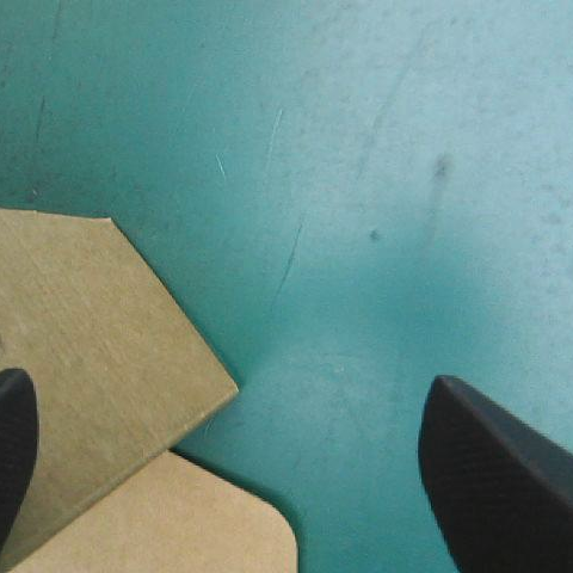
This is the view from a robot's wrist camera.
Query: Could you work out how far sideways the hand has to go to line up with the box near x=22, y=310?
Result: left 6.3 cm
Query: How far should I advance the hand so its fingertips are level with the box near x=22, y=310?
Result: 6.1 cm
